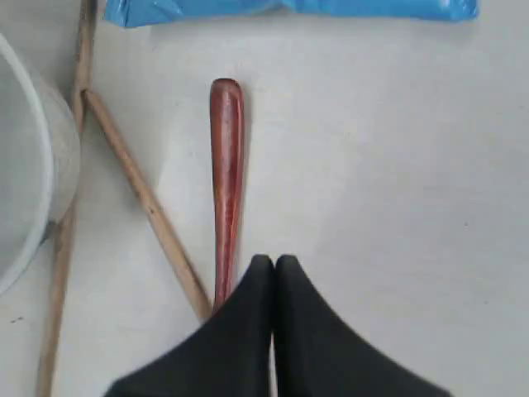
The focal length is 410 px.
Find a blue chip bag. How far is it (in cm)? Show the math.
Position in the image: (126, 12)
Endpoints: (105, 13), (477, 13)
Size in the image = 477 - 105 = 372 px
True size ≈ 13.5 cm
Distance = focal length * true size / size in the image = 410 * 13.5 / 372 = 14.9 cm
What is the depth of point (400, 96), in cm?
16.3
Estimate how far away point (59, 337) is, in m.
0.215
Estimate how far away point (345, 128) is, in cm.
17.0
